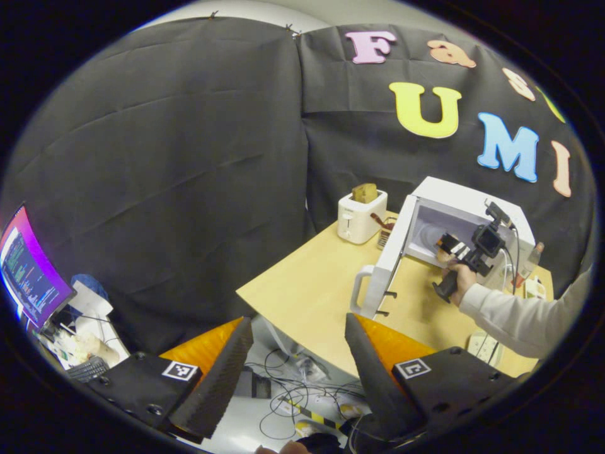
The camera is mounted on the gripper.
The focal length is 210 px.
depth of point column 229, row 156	77 centimeters
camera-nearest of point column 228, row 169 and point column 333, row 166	Point column 228, row 169
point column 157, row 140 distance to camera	52 centimeters
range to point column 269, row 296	56 centimeters
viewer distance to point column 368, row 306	39 centimeters
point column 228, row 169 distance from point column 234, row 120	26 centimeters
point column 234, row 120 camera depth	71 centimeters
